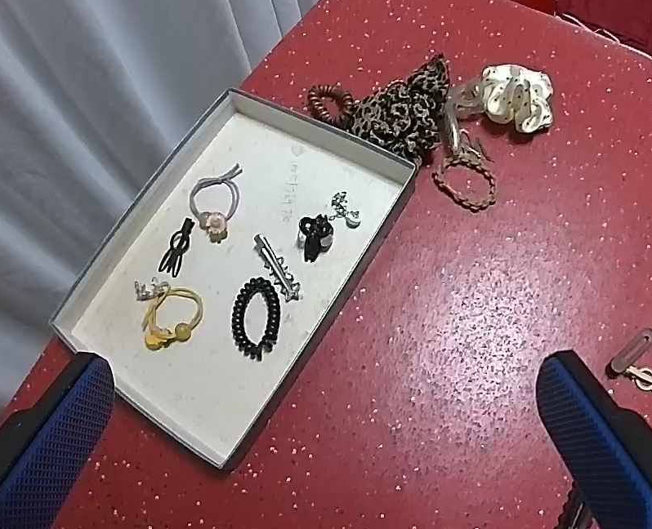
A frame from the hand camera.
Input: Distance of point (330, 275) from the lens?
a: 81.8 cm
b: 158.8 cm
c: 42.1 cm
d: 21.7 cm
Output: c
Input: Which is farther out, point (433, 398) or point (55, 308)?
a: point (55, 308)
b: point (433, 398)
Output: a
Input: What distance separates point (650, 33) from point (55, 308)?
a: 78.9 cm
b: 121.1 cm
Output: b
